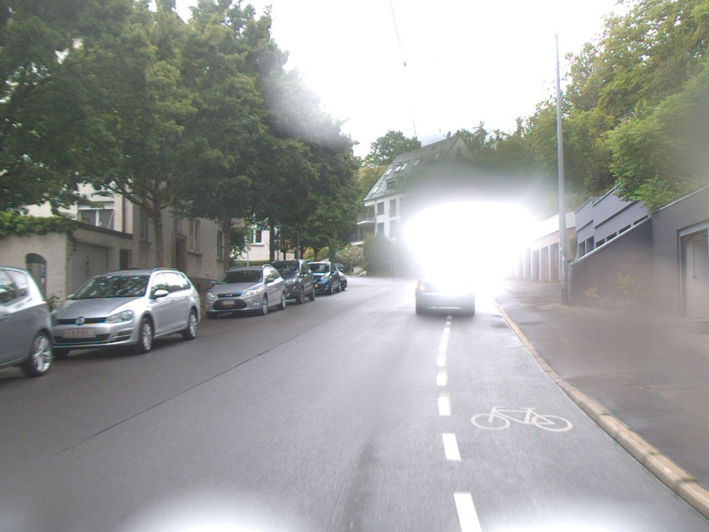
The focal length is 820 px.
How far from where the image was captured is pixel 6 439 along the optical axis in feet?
24.1

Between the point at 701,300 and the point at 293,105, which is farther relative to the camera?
the point at 293,105

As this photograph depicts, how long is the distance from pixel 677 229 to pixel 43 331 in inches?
721

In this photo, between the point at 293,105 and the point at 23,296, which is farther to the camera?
the point at 293,105

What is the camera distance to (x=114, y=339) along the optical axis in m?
14.2

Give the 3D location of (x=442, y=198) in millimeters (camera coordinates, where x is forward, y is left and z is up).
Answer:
(77671, -8386, 6120)

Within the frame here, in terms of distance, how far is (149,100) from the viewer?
17.8 metres

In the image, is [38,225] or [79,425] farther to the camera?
[38,225]

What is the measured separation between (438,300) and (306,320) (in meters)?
3.81

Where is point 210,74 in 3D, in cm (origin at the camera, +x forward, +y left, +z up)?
(2530, 443, 563)

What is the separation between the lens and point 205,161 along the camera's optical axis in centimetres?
2396

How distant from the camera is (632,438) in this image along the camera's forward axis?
22.7ft

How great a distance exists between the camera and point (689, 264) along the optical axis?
77.5 feet

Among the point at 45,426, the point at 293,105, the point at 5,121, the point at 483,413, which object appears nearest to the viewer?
the point at 45,426

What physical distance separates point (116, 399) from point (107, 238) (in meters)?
20.8

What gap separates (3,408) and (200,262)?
1197 inches

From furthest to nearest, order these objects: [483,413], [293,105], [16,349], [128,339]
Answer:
[293,105] > [128,339] > [16,349] > [483,413]

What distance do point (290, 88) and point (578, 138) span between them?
3157cm

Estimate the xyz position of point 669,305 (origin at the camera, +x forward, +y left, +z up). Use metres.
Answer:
(24.82, -9.67, -1.15)

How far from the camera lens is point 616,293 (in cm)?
2632

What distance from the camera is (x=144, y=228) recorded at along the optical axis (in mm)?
33107

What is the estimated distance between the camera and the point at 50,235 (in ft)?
86.3

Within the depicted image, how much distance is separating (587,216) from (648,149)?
14.9 meters
